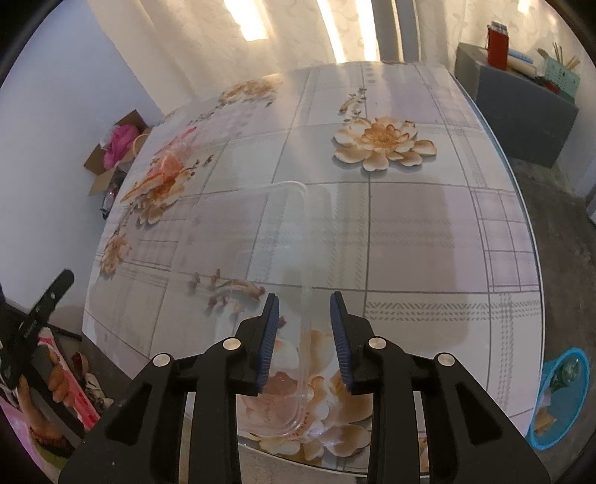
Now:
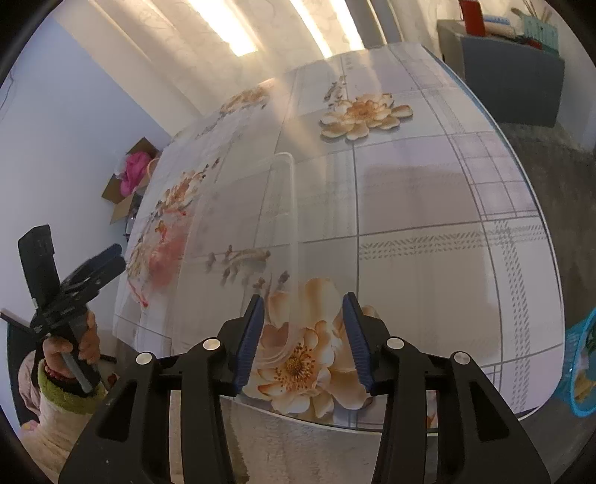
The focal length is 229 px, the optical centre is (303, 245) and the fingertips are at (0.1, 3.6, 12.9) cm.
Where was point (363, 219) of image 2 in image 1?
[372, 271]
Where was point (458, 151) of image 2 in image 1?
[478, 209]
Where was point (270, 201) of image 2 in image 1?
[268, 225]
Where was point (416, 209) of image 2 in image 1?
[429, 270]
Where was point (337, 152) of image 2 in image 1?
[350, 182]
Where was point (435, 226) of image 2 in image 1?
[445, 293]
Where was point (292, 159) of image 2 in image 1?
[297, 178]
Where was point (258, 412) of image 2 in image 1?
[245, 449]
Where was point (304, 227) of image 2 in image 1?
[307, 267]
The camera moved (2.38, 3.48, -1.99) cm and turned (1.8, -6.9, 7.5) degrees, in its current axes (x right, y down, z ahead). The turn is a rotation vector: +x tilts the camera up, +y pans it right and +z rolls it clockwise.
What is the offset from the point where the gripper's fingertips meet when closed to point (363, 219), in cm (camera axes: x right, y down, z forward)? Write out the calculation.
Same point in image 1: (372, 271)
Lens distortion: small
Without the rotation = (372, 271) rotated by (-1.8, 6.9, -7.5) degrees = (407, 268)
Parallax in y = 268 - 219 = 49 px
Pixels from centre = 268 - 245 = 23 px
Depth = (focal length * move down - pixels from centre * move ahead) / parallax = (229 * 3.48 - 23 * (-1.99)) / 49 = (796.92 - (-45.77)) / 49 = 842.69 / 49 = 17.2 cm
Right of the camera = (x - centre x) * depth / focal length = (363 - 303) * 17.2 / 229 = 4.5 cm
Down from the camera = (y - centre y) * depth / focal length = (219 - 245) * 17.2 / 229 = -2.0 cm
Offset = (right, down, depth) - fingertips = (4.5, -2.0, 17.2) - (0.1, 3.6, 12.9) = (4.4, -5.6, 4.3) cm
Between the fingers? no
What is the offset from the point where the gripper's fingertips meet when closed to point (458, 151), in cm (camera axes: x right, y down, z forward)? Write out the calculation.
Same point in image 1: (478, 209)
Lens distortion: too large to triangulate
Estimated depth ~ 14.8 cm
Right of the camera ~ 13.0 cm
Down from the camera ~ -7.9 cm
Offset = (right, down, depth) - fingertips = (13.0, -7.9, 14.8) - (0.1, 3.6, 12.9) = (12.9, -11.5, 1.9) cm
Between the fingers? no
